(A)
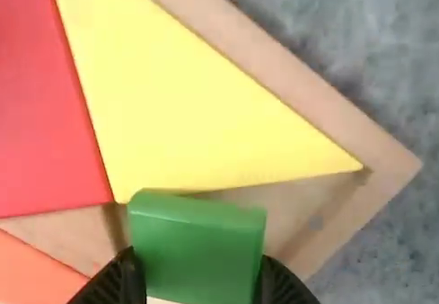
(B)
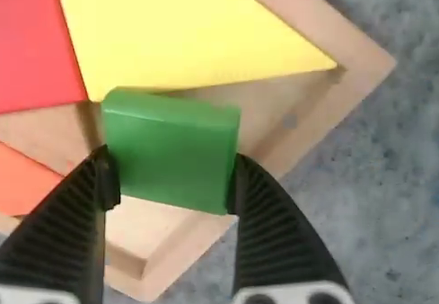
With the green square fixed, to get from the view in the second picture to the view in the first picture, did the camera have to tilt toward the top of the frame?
Yes.
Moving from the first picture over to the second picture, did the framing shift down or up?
Down.
